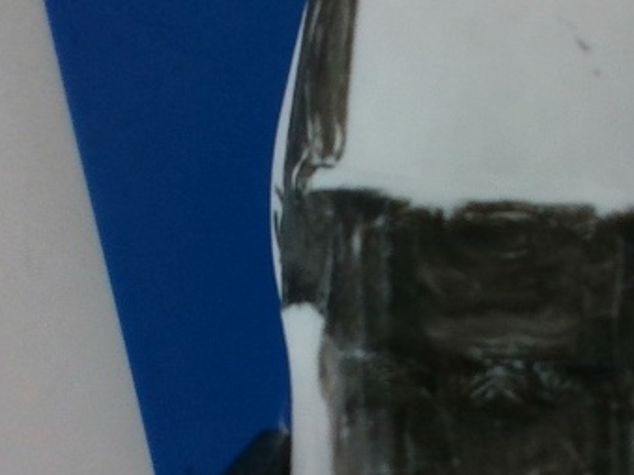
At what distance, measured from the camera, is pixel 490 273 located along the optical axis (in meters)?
0.083

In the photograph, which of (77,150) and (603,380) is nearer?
(603,380)

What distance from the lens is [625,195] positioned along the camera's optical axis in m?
0.085

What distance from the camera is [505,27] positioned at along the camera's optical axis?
0.087m

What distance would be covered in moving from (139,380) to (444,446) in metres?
0.081

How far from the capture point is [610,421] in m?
0.084

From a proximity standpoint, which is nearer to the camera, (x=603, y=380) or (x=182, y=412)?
(x=603, y=380)

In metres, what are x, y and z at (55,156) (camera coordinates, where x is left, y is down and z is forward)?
(0.042, -0.013, 0.145)

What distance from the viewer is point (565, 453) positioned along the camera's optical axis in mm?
82

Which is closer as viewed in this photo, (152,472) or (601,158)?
(601,158)

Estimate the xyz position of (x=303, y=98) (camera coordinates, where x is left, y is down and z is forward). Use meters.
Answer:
(0.001, -0.016, 0.096)

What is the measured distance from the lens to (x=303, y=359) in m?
0.093

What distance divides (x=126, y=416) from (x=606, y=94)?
10.2cm

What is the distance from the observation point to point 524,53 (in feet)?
0.285

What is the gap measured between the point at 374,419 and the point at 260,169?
0.226ft

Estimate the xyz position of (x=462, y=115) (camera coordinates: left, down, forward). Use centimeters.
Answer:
(-1.5, -1.3, 8.6)

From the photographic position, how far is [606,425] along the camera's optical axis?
0.274 ft

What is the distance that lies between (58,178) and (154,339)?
0.031 m

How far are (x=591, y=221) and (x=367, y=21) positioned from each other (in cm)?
3.2

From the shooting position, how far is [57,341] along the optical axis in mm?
150

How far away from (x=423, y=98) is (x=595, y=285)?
26 millimetres
